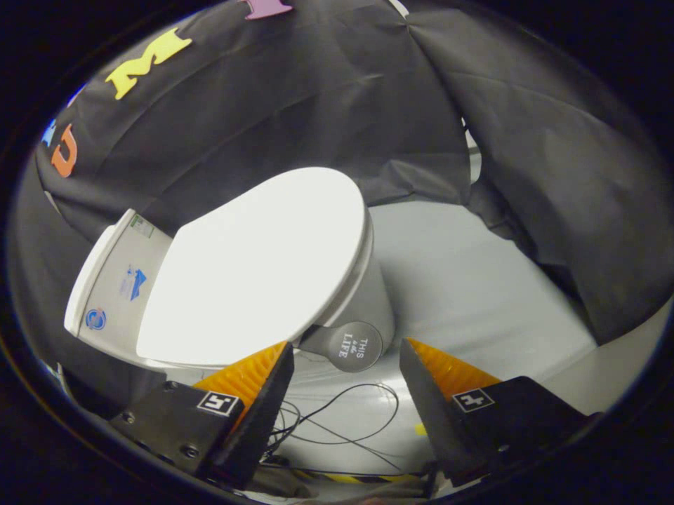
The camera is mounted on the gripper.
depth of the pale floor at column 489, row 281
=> From where the picture was taken, the pale floor at column 489, row 281 is about 52.4 cm away.
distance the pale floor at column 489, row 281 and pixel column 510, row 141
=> In the real scene, the pale floor at column 489, row 281 and pixel column 510, row 141 are separated by 43.8 cm, point to point.
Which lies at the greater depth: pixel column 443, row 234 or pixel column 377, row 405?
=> Between pixel column 443, row 234 and pixel column 377, row 405, the one lying at greater depth is pixel column 443, row 234.
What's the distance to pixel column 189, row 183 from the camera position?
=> The range from the camera to pixel column 189, row 183 is 81.6 cm.
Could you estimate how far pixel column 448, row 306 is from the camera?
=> The distance between the lens and pixel column 448, row 306 is 52.3 cm.
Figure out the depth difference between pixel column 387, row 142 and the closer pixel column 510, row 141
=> The range offset of pixel column 387, row 142 beyond pixel column 510, row 141 is 45.7 cm.
